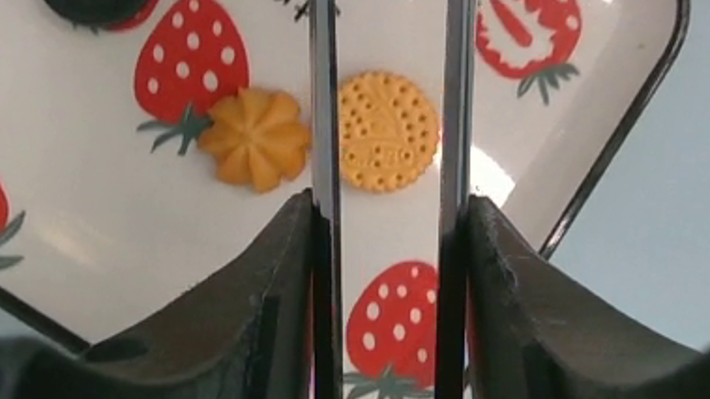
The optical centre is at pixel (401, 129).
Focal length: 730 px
Operator: Report the vector from the camera to the round orange cookie as three numbers in cm, with axes x forward, y left, z up.
Robot: [28.9, 0.5, 0.0]
